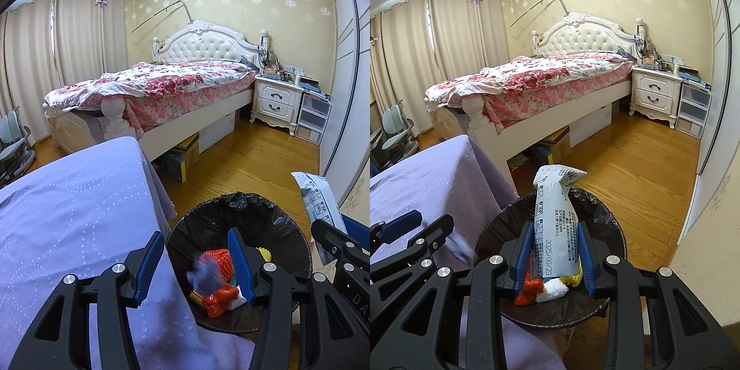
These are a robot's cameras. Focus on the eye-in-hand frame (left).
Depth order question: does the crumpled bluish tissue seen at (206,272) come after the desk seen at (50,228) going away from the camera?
yes

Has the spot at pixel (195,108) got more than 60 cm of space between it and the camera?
yes

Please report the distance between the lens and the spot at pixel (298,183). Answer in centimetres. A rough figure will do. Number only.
14

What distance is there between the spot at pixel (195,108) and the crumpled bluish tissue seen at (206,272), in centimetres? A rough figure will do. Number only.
91

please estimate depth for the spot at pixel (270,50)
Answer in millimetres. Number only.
1406

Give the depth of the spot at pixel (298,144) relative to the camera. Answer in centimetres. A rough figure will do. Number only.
143

